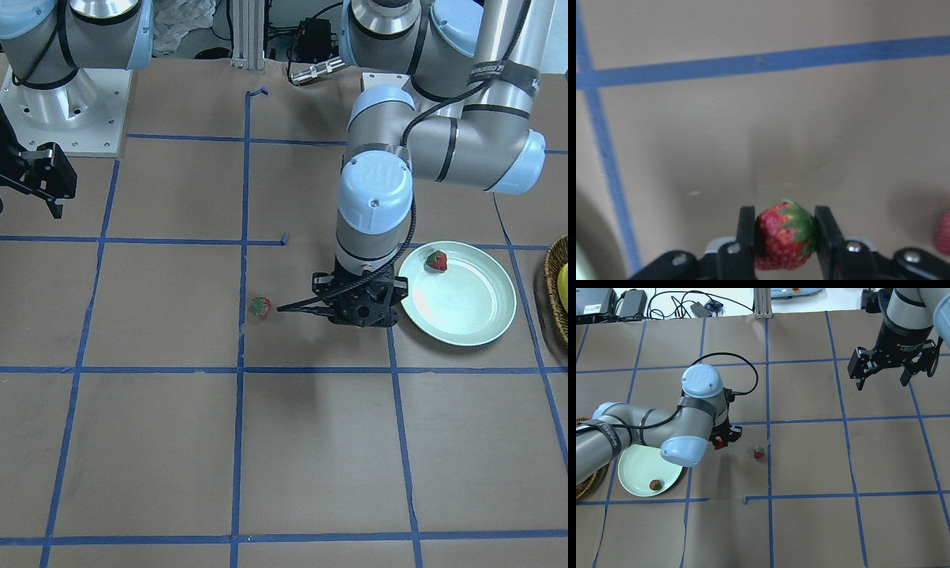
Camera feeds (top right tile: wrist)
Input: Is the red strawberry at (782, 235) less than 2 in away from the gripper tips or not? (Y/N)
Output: Y.
